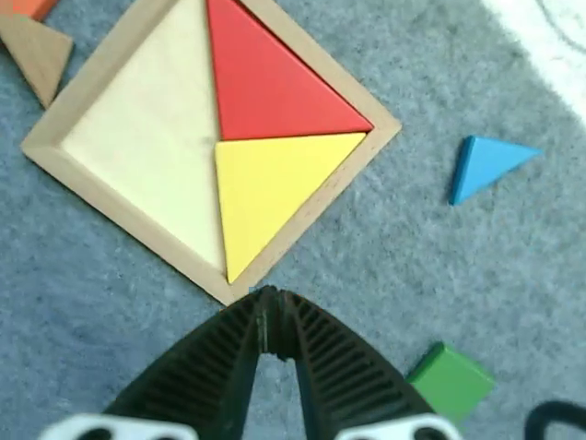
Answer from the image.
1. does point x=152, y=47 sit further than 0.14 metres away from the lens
Yes.
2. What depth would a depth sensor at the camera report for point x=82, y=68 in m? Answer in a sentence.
The scene depth at point x=82, y=68 is 0.175 metres.
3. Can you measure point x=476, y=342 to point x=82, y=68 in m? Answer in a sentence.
In the real scene, point x=476, y=342 and point x=82, y=68 are separated by 0.226 metres, point to point.
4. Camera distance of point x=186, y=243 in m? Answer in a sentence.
Point x=186, y=243 is at a depth of 0.197 metres.
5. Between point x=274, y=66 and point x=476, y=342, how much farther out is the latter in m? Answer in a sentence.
The depth of point x=476, y=342 minus the depth of point x=274, y=66 comes out to 0.038 metres.
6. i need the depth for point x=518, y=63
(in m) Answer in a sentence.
The scene depth at point x=518, y=63 is 0.191 metres.
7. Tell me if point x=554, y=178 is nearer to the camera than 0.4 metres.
Yes.
